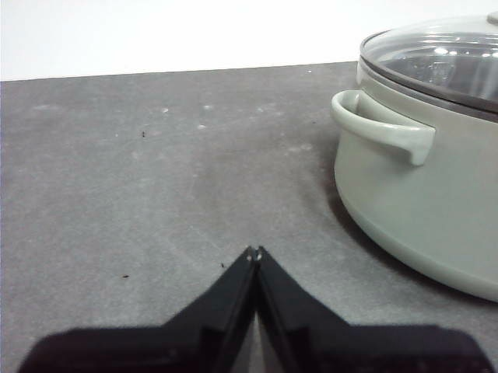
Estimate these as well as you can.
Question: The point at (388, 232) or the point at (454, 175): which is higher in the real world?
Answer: It's the point at (454, 175).

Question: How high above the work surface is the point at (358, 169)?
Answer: Its height is 6.8 centimeters.

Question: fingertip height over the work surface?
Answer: The drop is 10.9 centimeters.

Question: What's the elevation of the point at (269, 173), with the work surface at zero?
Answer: Its height is 0.0 centimeters.

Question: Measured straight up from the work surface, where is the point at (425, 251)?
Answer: Its height is 4.0 centimeters.

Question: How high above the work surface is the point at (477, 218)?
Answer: Its height is 7.8 centimeters.

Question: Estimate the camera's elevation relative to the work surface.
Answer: It's 20.6 centimeters up.

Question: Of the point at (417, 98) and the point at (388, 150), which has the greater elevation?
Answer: It's the point at (417, 98).

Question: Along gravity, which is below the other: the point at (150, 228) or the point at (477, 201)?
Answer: The point at (150, 228) is lower.

